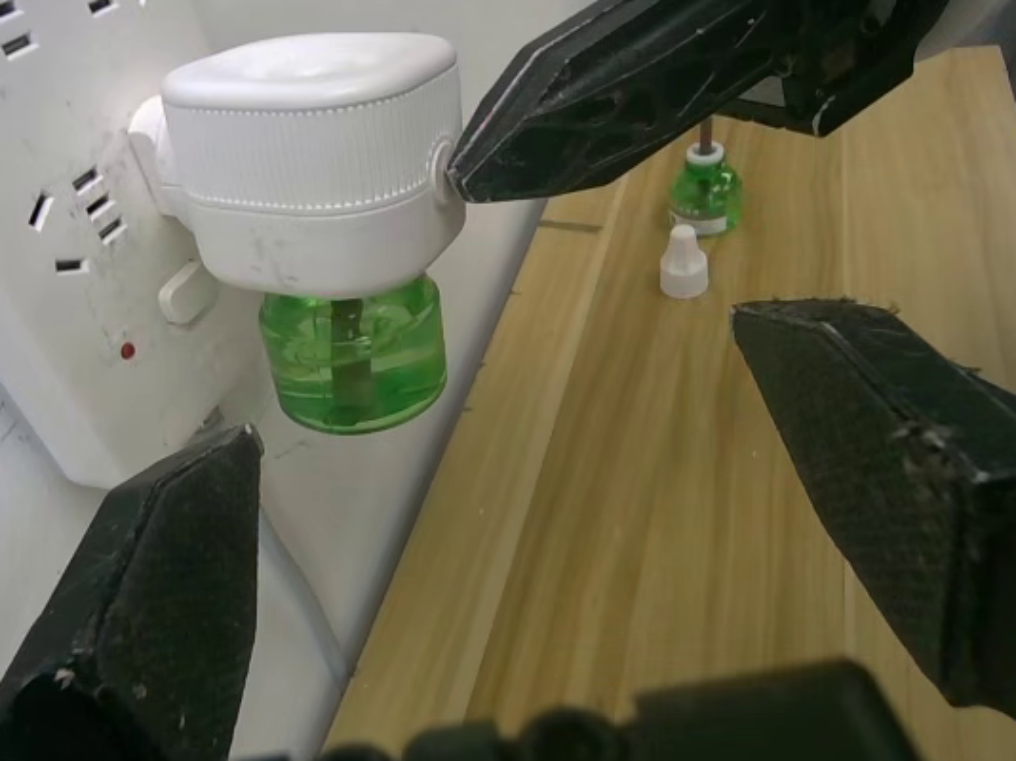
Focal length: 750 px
> Which horizontal direction in the frame leads the green liquid bottle to the small white cap at (683, 265)?
Right.
> Is the green liquid bottle narrow enough to go between the gripper's fingers at their full opening of 0.087 meters? True or false?
True.
> With respect to the camera, is the green liquid bottle moved farther or closer when it's brought to the small white cap at (683, 265)?
Farther.
